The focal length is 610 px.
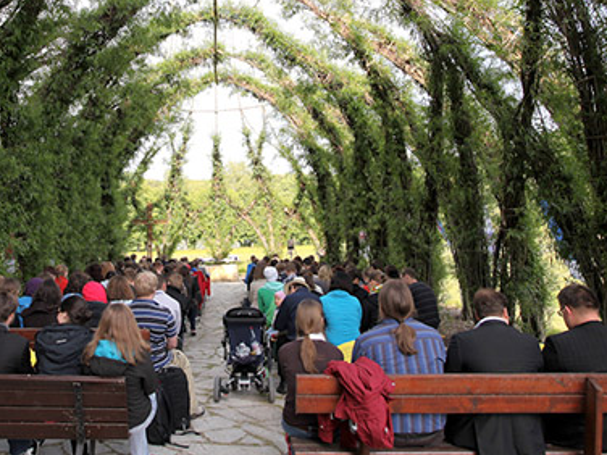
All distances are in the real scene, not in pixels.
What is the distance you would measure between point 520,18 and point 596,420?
4141mm

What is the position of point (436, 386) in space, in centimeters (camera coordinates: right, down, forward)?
(70, 85, 343)

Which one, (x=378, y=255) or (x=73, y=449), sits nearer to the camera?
(x=73, y=449)

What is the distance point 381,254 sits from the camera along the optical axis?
14.7 m

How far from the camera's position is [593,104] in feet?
16.1

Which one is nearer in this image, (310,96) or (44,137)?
(44,137)

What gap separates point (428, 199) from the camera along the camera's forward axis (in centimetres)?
1122

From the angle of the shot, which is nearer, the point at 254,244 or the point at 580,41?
the point at 580,41

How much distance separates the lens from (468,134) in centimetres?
806

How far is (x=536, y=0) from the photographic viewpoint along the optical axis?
5.38 meters

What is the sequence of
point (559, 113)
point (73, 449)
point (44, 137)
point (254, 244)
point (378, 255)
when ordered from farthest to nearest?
1. point (254, 244)
2. point (378, 255)
3. point (44, 137)
4. point (559, 113)
5. point (73, 449)

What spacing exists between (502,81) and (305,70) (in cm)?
777

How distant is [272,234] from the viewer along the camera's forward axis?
2808 centimetres

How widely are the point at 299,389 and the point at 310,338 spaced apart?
0.69m

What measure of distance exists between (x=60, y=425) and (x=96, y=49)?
8.67 m

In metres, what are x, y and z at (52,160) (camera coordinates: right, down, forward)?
(-4.24, -1.14, 9.92)

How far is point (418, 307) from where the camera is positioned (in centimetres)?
617

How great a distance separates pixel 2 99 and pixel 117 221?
10345mm

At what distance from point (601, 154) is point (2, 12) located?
21.3 ft

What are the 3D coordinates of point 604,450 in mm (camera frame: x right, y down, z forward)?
(1616, 1216, 3599)

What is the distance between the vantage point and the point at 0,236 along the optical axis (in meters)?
7.86

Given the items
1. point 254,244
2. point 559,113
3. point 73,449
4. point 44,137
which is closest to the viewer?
point 73,449

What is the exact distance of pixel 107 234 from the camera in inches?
661
